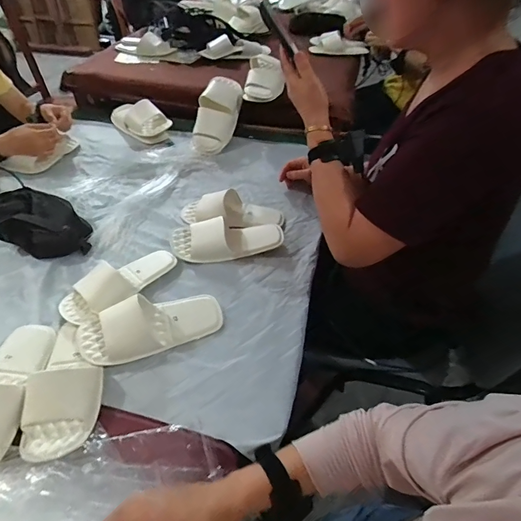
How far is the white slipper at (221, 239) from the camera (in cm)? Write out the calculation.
Edge pixels: (171, 249), (280, 227)
Real size across the view ≈ 23.4 cm
Apparent size = √((280 - 171)² + (249 - 227)²) = 111 px
Focal length ≈ 370 px
Depth = focal length · real size / apparent size = 370 · 23.4 / 111 = 78.0 cm
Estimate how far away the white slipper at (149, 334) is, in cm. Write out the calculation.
Edge pixels: (77, 348), (218, 302)
Real size across the view ≈ 25.1 cm
Apparent size = √((218 - 77)² + (348 - 302)²) = 148 px
Depth = focal length · real size / apparent size = 370 · 25.1 / 148 = 62.8 cm
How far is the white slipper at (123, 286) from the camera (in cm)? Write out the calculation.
Edge pixels: (59, 313), (169, 252)
Real size across the view ≈ 23.7 cm
Apparent size = √((169 - 59)² + (313 - 252)²) = 126 px
Depth = focal length · real size / apparent size = 370 · 23.7 / 126 = 69.6 cm
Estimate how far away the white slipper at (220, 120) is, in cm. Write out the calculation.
Edge pixels: (226, 77), (207, 155)
Real size across the view ≈ 23.4 cm
Apparent size = √((226 - 207)² + (155 - 77)²) = 80 px
Depth = focal length · real size / apparent size = 370 · 23.4 / 80 = 108.2 cm
